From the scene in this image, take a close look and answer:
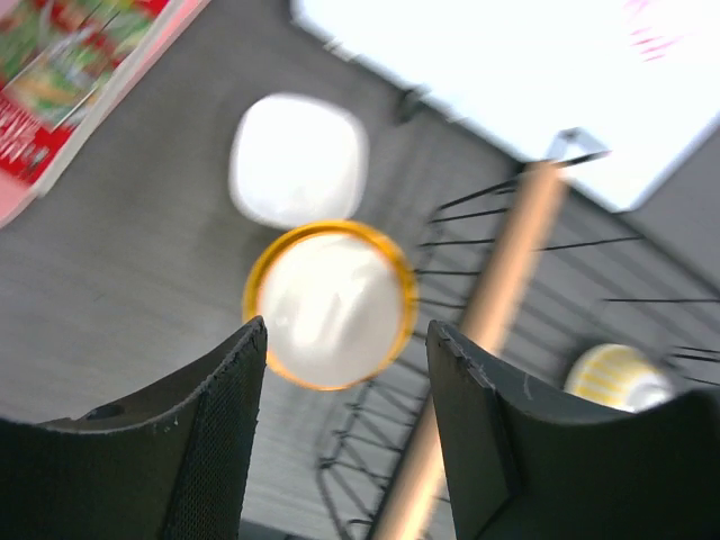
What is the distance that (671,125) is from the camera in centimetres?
41.6

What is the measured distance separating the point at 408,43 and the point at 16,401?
422mm

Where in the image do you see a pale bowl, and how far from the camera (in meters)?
[298,158], 0.369 meters

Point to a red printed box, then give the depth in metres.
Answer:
[68,79], 0.288 metres

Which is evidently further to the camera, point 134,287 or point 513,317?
point 513,317

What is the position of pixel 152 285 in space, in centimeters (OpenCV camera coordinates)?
(-16.8, 1.0, 35.5)

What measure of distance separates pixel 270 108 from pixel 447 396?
295 mm

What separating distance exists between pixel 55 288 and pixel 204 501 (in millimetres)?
325

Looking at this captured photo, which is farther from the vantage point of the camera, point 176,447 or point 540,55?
point 540,55

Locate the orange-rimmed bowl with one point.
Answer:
(330, 304)

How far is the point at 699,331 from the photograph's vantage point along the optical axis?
548 millimetres

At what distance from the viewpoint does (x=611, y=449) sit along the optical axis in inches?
1.90

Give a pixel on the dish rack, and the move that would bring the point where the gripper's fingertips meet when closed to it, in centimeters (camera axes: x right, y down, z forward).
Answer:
(527, 240), offset (9.4, -3.6, 9.1)

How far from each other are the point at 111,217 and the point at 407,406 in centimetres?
30.9

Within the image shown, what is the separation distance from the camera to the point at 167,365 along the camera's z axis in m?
0.361

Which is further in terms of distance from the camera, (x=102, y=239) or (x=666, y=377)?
(x=666, y=377)

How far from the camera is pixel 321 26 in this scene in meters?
0.373

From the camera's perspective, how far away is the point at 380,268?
0.304 m

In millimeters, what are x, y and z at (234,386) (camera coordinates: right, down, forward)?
(-30, 27, 104)

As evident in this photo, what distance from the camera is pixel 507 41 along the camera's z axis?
37.2 centimetres

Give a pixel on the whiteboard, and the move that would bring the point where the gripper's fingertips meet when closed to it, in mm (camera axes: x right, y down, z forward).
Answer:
(506,68), offset (131, -198, 236)

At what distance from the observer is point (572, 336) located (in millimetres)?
486
